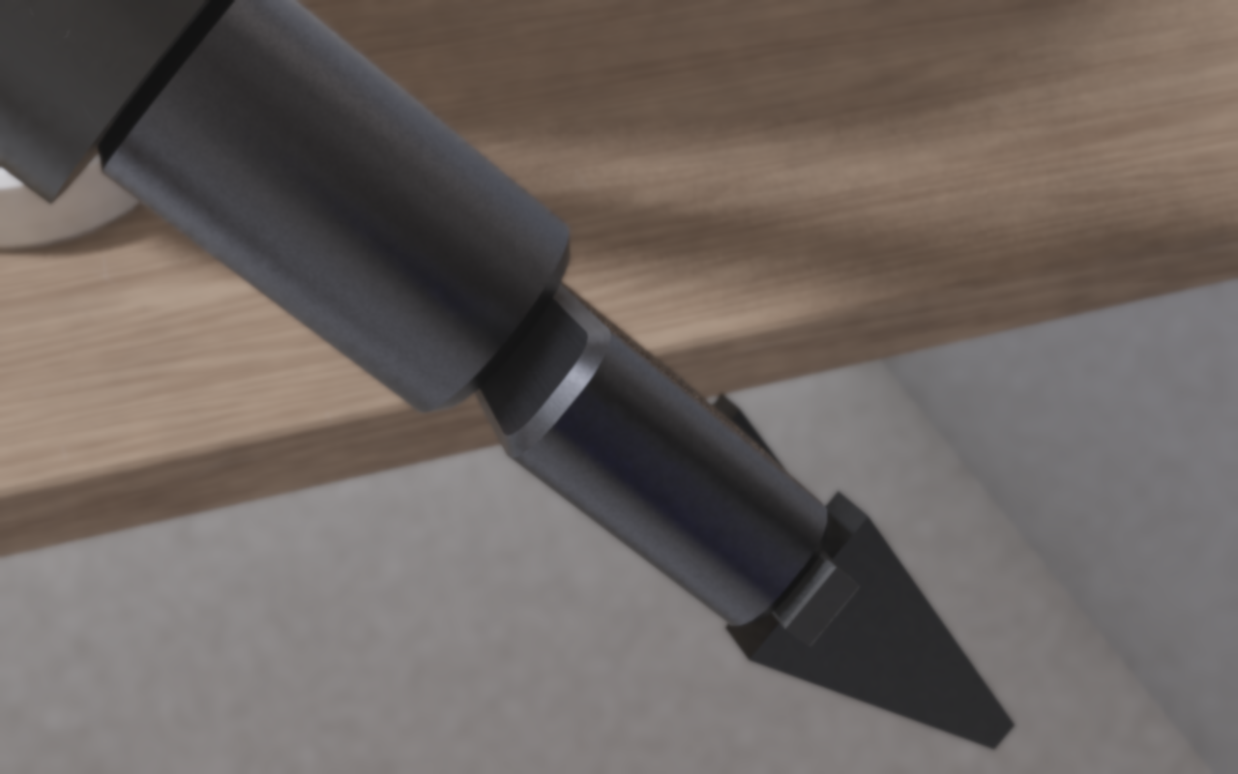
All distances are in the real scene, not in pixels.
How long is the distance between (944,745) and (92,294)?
3.397 ft

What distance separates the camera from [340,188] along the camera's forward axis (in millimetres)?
253

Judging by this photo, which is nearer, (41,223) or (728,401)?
(728,401)

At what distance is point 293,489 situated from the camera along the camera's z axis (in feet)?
1.902

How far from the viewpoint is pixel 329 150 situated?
252mm

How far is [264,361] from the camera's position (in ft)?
1.961

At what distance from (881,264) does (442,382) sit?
40.0 cm

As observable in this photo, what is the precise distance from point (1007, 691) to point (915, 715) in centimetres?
130.1

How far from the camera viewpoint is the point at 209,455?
0.560 meters

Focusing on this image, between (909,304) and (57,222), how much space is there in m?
0.348

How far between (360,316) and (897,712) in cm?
11.2

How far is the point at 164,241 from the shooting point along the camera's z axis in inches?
26.31

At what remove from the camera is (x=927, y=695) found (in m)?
0.273

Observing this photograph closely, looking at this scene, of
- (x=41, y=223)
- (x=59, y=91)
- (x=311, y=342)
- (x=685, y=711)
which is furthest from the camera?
(x=685, y=711)

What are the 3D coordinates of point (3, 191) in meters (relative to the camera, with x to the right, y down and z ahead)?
(-0.248, -0.079, 0.646)

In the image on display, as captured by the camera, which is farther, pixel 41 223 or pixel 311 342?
pixel 41 223

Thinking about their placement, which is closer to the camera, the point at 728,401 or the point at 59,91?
the point at 59,91

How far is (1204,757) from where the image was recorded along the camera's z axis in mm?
1438

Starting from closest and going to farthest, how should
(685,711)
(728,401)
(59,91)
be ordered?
1. (59,91)
2. (728,401)
3. (685,711)

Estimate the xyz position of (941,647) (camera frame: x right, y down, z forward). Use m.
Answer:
(0.054, 0.044, 0.270)

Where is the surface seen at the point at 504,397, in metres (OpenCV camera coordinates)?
(-0.018, 0.002, 0.254)

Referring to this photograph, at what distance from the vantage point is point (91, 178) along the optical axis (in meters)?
0.660
